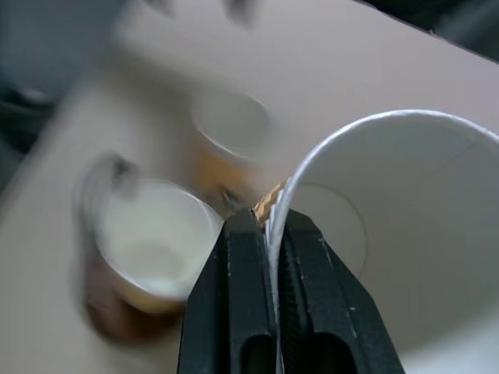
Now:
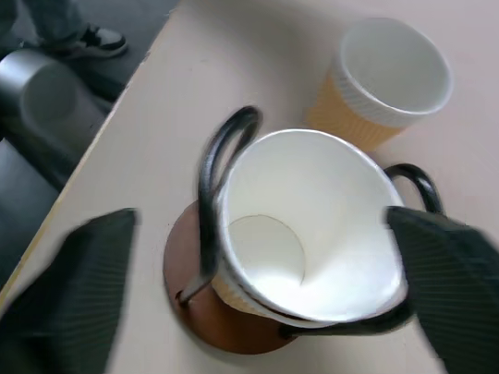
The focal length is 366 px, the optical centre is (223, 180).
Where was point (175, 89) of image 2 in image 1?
[84, 147]
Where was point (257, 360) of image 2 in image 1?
[154, 347]
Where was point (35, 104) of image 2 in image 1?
out of view
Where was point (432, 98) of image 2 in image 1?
[262, 145]
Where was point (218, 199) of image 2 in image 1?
[102, 220]
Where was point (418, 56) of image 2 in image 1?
[254, 117]
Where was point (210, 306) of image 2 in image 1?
[115, 309]
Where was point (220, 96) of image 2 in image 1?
[121, 150]
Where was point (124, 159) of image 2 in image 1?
[43, 204]
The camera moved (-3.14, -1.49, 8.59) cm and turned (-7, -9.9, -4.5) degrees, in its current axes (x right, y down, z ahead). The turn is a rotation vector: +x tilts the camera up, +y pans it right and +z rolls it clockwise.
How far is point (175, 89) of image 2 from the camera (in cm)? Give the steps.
Same point in image 1: (84, 147)
Lens distortion: small
With the camera's turn undone = (84, 147) rotated by (7, 9.9, 4.5) degrees = (155, 96)
Disparity in x = 155 - 175 = -20 px
Pixels from centre = 155 - 223 = -68 px
Depth = (focal length * move right - pixels from centre * move ahead) / disparity = (366 * (-3.14) - (-68) * 8.59) / (-20) = (-1149.24 - (-584.12)) / (-20) = -565.12 / (-20) = 28.3 cm
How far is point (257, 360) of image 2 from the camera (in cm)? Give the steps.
Same point in image 1: (154, 347)
Lens distortion: small
With the camera's turn undone = (154, 347) rotated by (7, 9.9, 4.5) degrees = (209, 290)
Disparity in y = 290 - 360 = -70 px
Pixels from centre = 290 - 180 = 110 px
Depth = (focal length * move down - pixels from centre * move ahead) / disparity = (366 * (-1.49) - 110 * 8.59) / (-70) = (-545.34 - 944.9) / (-70) = -1490.24 / (-70) = 21.3 cm
